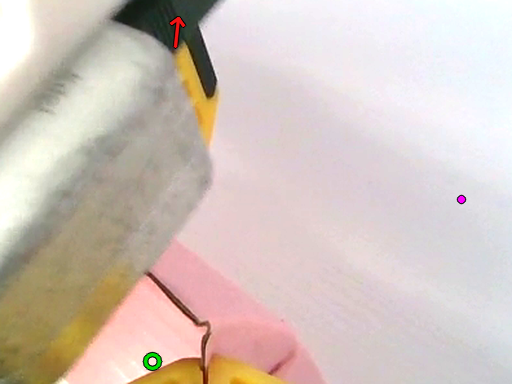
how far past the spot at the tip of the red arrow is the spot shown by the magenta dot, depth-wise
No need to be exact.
Something like 18cm.
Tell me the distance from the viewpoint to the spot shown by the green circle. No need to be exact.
It's roughly 11cm from the lens.
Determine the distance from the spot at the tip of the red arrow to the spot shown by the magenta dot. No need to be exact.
I get 21cm.
